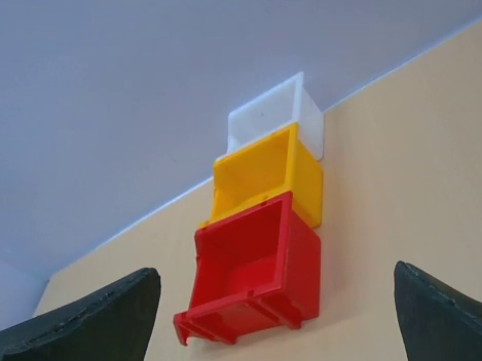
Q: Straight-line distance, gripper fingertips to the yellow bin at (274, 165)? Answer in meters.
A: approximately 0.412m
Q: Give the along-axis distance from the fingertip plane to the red bin at (254, 270). Answer in meters.
A: approximately 0.198m
Q: Could you tell me how far to the left or right the red bin at (254, 270) is from the fingers? Answer in meters.
A: left by 0.038m
